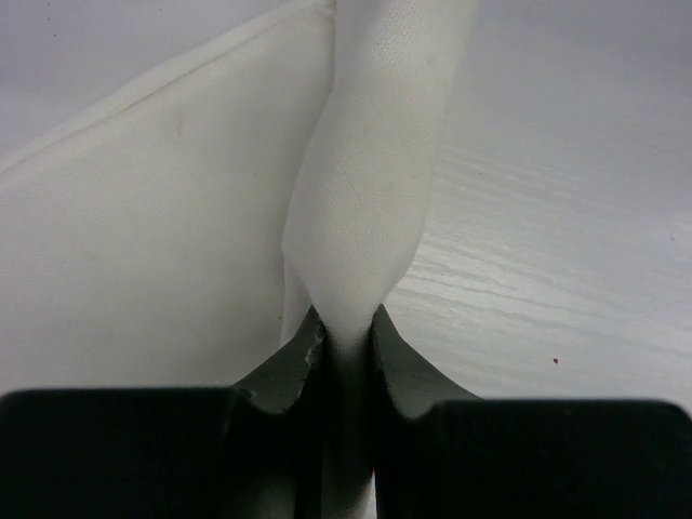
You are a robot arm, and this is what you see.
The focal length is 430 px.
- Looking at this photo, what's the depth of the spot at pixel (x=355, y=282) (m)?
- 0.130 m.
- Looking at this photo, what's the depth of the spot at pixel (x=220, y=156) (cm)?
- 16.3 cm.
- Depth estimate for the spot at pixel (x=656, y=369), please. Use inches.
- 6.4 in.
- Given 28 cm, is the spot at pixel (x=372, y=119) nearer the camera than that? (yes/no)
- Yes.
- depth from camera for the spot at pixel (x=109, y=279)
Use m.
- 0.154 m.
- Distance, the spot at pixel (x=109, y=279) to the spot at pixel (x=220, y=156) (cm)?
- 6.1 cm.
